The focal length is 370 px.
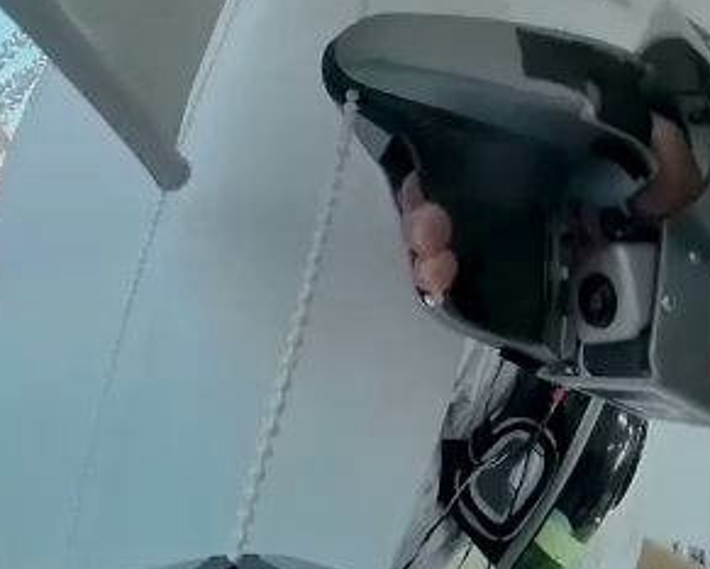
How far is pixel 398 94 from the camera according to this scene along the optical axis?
12.5 cm

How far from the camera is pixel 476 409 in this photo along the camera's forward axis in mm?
593

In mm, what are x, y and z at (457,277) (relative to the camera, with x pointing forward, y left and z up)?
(147, -38, 3)

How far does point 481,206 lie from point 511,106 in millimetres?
36

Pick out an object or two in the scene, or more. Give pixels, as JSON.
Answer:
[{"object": "bead chain", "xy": [291, 343]}]

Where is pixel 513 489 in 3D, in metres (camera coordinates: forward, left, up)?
(0.506, -0.252, -0.282)

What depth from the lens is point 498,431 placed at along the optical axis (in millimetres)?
567

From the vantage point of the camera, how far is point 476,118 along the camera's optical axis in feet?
0.403

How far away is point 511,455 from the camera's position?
1.758 ft

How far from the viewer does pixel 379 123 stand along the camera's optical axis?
14.3 centimetres

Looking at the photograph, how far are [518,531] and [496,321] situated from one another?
0.500 m

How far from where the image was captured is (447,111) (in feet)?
0.408

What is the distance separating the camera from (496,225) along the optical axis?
0.143 meters
